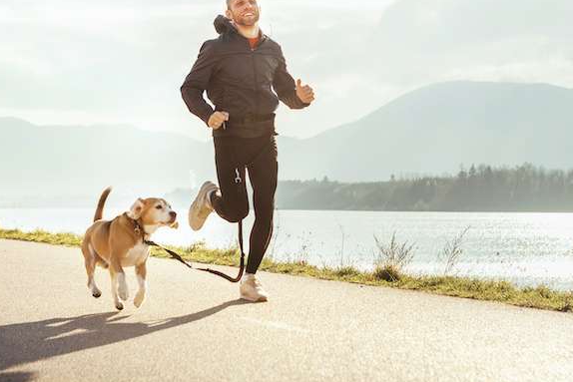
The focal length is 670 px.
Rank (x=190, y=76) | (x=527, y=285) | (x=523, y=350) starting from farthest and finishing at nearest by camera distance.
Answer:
1. (x=527, y=285)
2. (x=190, y=76)
3. (x=523, y=350)

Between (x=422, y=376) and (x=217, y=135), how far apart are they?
375 cm

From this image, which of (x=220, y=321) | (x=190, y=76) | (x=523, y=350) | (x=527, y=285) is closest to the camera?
(x=523, y=350)

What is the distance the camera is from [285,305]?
6.47m

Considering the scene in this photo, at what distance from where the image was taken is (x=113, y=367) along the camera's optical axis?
4.04 meters

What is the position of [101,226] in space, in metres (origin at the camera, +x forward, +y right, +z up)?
(6.28, -1.71, -0.33)

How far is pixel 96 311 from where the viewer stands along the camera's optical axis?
6.20 metres

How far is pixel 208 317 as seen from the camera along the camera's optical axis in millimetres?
5772

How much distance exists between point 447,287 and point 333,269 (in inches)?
96.1

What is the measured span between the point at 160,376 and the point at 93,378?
36cm

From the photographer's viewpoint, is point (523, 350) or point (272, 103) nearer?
point (523, 350)

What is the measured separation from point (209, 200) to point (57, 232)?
11.6 m

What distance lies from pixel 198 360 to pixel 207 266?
21.3 ft

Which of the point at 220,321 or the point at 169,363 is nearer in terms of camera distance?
the point at 169,363

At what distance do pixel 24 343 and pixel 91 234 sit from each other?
5.83 ft

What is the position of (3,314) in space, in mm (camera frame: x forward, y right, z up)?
(5931, -2440, -1065)

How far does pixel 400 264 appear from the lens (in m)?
9.67

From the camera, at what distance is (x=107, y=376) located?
12.5 feet

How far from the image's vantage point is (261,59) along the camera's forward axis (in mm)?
6785

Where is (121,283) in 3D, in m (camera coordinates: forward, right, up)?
(5.92, -1.43, -0.80)

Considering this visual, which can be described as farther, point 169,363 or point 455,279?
point 455,279

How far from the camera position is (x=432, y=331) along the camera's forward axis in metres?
5.17

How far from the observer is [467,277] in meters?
9.40
